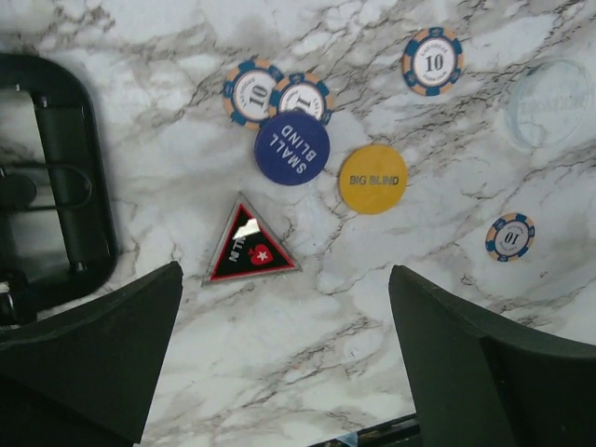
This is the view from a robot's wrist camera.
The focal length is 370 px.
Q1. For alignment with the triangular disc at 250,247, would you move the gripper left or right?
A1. I'm going with left.

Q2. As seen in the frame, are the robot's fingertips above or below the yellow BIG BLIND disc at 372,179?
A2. The robot's fingertips appear below the yellow BIG BLIND disc at 372,179 in the frame.

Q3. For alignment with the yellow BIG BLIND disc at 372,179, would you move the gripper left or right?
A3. I'm going with right.

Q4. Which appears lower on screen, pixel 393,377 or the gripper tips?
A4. Pixel 393,377 is lower in the frame.

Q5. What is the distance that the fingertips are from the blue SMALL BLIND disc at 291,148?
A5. roughly 4.1 inches

